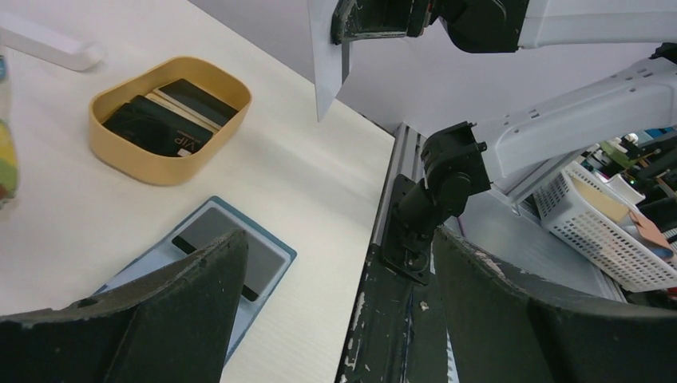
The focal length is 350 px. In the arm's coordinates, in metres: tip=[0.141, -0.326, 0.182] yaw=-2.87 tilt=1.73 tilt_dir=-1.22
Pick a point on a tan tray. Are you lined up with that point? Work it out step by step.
Tan tray: pixel (156, 169)
Where the gripper would land if lowered straight down: (229, 379)
Offset right in the picture ≈ -0.112 m
Offset up in the picture ≈ 0.147 m
Picture right, in the arm's axes = (cos(yaw), sin(yaw)) = (cos(-2.87), sin(-2.87)) = (-0.963, -0.268)
Picture up, in the arm's axes = (-sin(yaw), cos(yaw)) = (0.268, -0.963)
Move = offset right × picture right + offset up × picture up = -0.112 × (-0.963, -0.268) + 0.147 × (0.268, -0.963) = (0.147, -0.112) m
New position = tip + move = (0.141, -0.326) + (0.147, -0.112) = (0.288, -0.438) m
Distance to move = √(0.147² + (-0.112)²) = 0.185 m
Lined up (within 0.02 m)? 0.185 ≥ 0.02, so no
